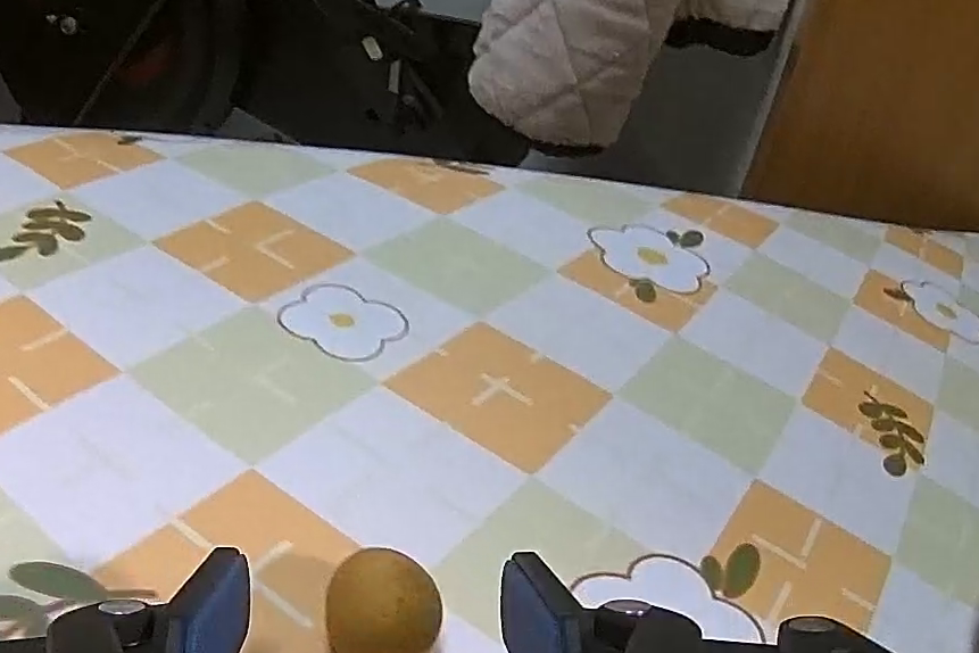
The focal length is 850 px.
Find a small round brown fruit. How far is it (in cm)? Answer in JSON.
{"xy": [381, 597], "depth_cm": 17.4}
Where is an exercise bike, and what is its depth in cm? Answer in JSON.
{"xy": [122, 7], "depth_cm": 104.9}
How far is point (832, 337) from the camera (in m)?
0.333
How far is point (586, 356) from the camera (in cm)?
29.3
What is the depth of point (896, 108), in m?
0.540
